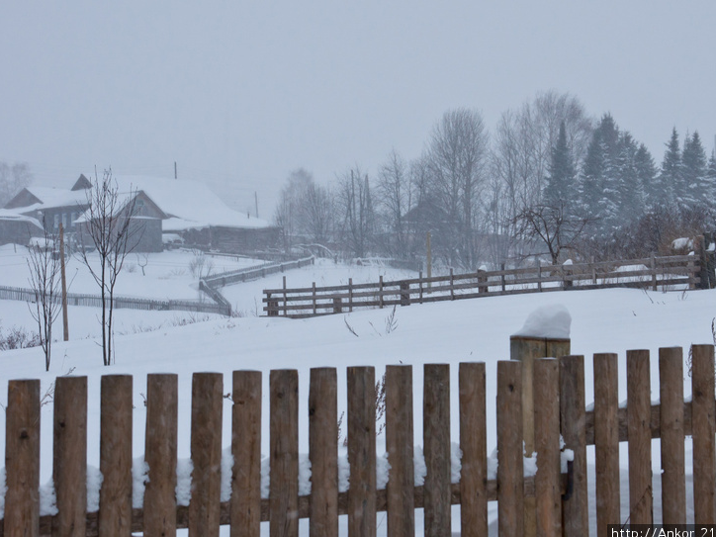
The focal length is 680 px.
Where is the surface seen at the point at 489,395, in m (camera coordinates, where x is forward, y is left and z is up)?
(5.68, -1.10, -1.06)

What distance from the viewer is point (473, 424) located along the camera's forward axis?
2382 millimetres

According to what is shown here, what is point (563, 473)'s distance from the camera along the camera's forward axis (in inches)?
100

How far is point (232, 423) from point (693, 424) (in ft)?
6.09

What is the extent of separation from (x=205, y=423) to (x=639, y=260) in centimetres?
1733

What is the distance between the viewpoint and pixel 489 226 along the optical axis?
57917 millimetres

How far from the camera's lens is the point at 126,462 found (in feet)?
6.81

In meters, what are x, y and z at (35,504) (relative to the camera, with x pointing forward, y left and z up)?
(1.99, 0.95, -0.70)

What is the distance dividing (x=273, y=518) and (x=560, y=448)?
3.55 feet

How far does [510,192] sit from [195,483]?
55.3 metres

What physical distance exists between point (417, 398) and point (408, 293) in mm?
17163

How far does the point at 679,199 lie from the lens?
152 ft

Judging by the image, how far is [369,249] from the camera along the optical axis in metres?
65.9

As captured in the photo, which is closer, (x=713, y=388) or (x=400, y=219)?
(x=713, y=388)

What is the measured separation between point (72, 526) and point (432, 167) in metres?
56.8

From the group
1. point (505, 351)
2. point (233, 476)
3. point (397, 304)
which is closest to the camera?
point (233, 476)

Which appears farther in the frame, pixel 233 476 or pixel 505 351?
pixel 505 351

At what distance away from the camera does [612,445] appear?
8.44 feet

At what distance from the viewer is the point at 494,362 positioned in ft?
24.5

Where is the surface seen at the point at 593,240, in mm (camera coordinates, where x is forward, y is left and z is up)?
(32735, -11359, 1335)

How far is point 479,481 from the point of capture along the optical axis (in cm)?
240

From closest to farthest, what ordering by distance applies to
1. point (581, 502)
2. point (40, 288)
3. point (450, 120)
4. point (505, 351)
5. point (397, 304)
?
point (581, 502), point (505, 351), point (40, 288), point (397, 304), point (450, 120)

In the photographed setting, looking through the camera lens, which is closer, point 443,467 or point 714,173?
point 443,467
